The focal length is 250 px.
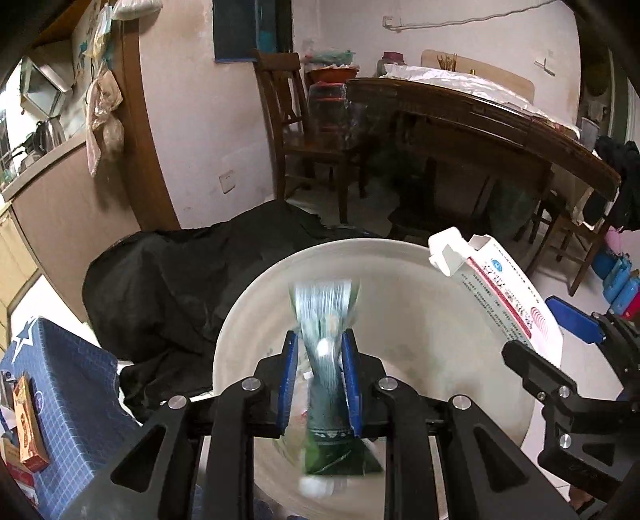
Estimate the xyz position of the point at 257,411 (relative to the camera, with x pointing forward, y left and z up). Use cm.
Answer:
(6.8, 2.0, -4.5)

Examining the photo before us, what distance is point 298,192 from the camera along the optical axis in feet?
5.11

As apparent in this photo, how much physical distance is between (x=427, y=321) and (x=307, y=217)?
901mm

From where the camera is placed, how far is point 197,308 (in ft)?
2.14

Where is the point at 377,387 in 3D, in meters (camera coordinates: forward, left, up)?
(0.074, -0.019, -0.038)

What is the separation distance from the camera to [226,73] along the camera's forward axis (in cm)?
72.6

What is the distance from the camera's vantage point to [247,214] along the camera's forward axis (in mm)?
1025

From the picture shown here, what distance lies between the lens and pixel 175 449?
0.146ft

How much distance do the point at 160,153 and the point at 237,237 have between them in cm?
45.6

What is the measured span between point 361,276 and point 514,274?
0.503 feet

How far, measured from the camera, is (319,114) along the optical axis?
1271mm

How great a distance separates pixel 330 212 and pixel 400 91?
0.98 m

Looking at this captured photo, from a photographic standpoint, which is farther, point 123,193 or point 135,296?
point 123,193

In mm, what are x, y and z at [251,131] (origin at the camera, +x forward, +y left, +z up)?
(1025, 329, 684)

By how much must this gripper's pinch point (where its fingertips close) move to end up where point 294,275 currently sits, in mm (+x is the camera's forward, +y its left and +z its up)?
(92, 22, 32)

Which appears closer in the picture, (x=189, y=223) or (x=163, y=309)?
(x=163, y=309)

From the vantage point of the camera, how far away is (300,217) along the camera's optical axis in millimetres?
1060

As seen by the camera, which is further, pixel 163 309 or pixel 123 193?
pixel 123 193

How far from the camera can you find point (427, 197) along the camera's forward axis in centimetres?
92.3

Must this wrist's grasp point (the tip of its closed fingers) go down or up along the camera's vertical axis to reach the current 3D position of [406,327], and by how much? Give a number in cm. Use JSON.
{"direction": "down", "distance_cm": 3.4}

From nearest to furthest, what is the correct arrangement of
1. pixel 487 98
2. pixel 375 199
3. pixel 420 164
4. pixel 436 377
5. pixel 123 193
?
pixel 436 377 → pixel 487 98 → pixel 123 193 → pixel 420 164 → pixel 375 199

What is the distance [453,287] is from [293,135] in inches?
52.00

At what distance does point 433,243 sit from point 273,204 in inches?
40.54

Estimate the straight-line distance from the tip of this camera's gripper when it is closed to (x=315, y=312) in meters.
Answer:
0.01

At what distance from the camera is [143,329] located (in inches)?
22.38

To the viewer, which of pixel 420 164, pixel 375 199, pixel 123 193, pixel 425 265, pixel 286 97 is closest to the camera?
pixel 425 265

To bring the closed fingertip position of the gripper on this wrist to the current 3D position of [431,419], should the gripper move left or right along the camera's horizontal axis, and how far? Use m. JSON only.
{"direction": "right", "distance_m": 0.035}
